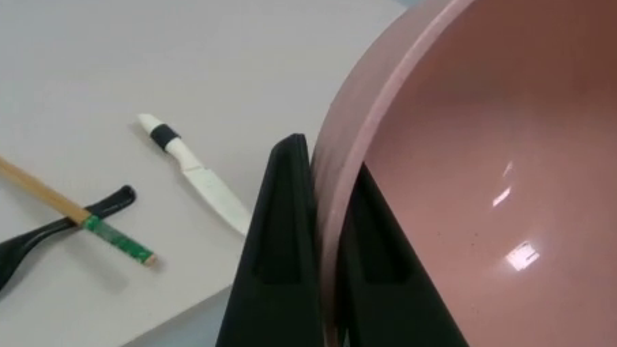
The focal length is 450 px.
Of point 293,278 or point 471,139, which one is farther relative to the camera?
point 471,139

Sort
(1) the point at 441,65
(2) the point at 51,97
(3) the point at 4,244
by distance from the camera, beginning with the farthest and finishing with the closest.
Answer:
(2) the point at 51,97 → (3) the point at 4,244 → (1) the point at 441,65

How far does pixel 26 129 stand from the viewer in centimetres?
44.0

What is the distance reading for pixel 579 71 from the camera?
0.509ft

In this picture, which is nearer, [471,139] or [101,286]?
[471,139]

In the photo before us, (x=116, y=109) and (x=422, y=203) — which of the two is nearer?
(x=422, y=203)

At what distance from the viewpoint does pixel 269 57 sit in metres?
0.621

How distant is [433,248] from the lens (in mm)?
166

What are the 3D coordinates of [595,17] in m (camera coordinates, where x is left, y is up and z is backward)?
(-0.086, 0.047, -0.139)

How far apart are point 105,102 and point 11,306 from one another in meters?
0.248

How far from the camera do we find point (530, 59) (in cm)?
15.0

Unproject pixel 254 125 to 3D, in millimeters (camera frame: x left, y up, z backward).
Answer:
(64, 55, -517)

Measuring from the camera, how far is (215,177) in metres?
0.437

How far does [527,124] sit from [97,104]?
455mm

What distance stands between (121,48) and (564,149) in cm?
54.4

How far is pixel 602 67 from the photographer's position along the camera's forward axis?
0.153 metres

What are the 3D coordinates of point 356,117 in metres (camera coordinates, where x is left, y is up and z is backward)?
(-0.010, 0.012, -0.094)

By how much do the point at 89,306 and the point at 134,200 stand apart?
0.354 feet

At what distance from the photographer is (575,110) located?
16.3 cm

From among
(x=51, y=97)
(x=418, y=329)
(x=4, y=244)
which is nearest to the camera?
(x=418, y=329)

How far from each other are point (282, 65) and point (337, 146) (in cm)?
53.8

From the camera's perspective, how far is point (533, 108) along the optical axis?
163 mm

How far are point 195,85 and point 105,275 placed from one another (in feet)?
0.894
